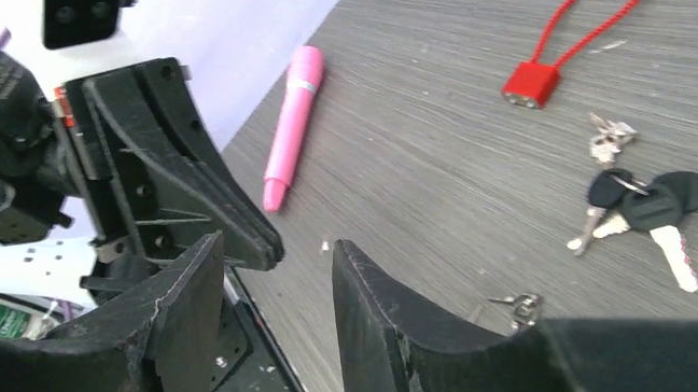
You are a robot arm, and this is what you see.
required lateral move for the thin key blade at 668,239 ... Right
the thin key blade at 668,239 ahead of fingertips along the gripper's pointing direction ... 6.7 cm
